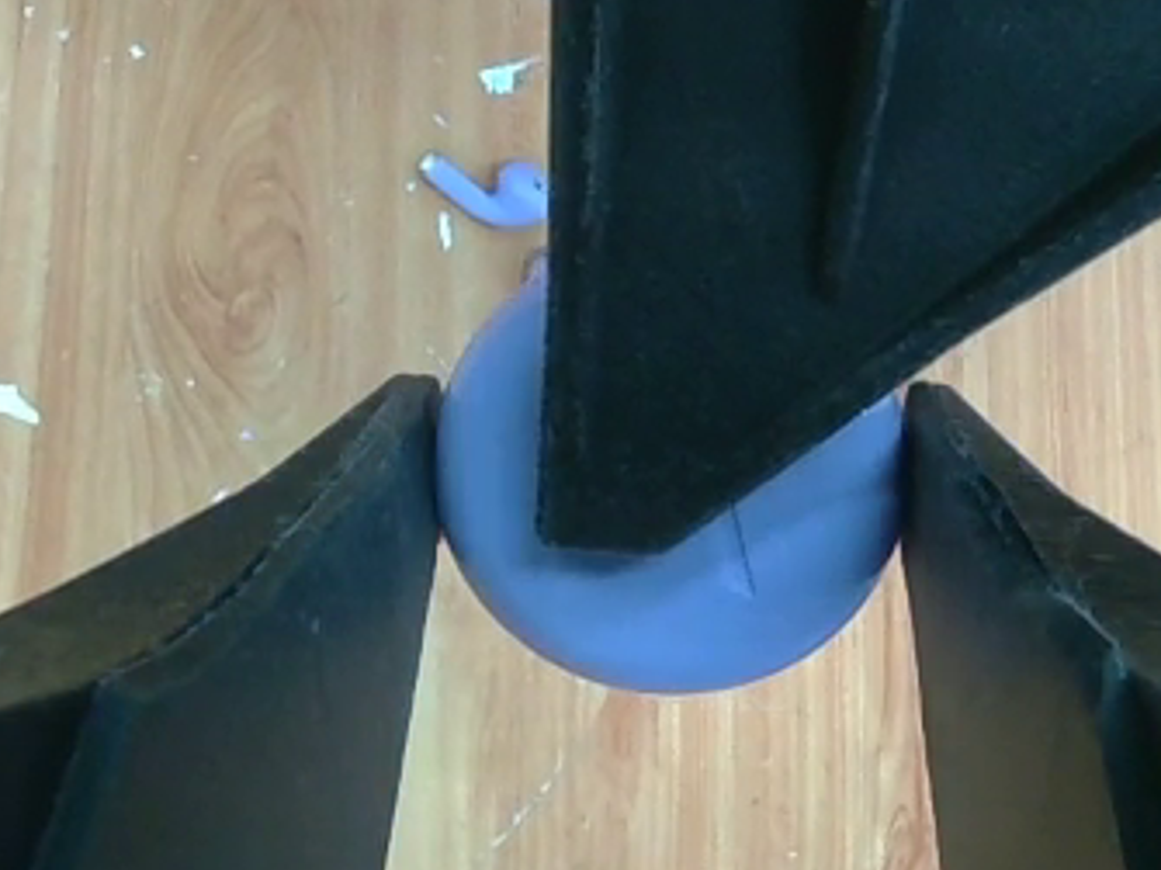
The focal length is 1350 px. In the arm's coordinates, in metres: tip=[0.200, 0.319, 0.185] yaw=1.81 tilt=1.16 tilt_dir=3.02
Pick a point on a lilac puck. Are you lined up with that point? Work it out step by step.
Lilac puck: pixel (674, 632)
Where the gripper would land if lowered vertically: (184, 432)
Error right in the picture ~ -0.006 m (measured in the arm's xy plane; from this camera angle, the point appears right of the landing spot)
Error up in the picture ~ -0.022 m
Picture right, in the arm's axes = (cos(yaw), sin(yaw)) = (cos(1.81), sin(1.81)) = (-0.237, 0.972)
Picture up, in the arm's axes = (-sin(yaw), cos(yaw)) = (-0.972, -0.237)
Move = error right * picture right + error up * picture up = -0.006 * (-0.237, 0.972) + (-0.022) * (-0.972, -0.237) = (0.023, -0.001) m
Target = tip + move = (0.200, 0.319) + (0.023, -0.001) = (0.223, 0.318) m
Distance to move = sqrt(0.023**2 + (-0.001)**2) = 0.023 m
Lined up (within 0.02 m)? 0.023 >= 0.02, so no
